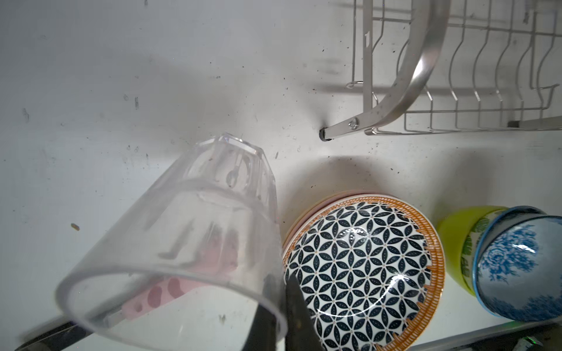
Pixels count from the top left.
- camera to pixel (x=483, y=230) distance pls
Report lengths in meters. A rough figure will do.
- Around 0.22 m.
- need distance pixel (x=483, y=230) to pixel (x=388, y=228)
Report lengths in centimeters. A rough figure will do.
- I'd say 9 cm.
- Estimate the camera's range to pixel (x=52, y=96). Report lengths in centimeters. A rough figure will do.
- Looks like 19 cm.
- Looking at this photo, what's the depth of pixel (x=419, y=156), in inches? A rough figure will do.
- 11 in from the camera.
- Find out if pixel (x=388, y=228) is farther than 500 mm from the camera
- no
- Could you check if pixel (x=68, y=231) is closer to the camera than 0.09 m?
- no
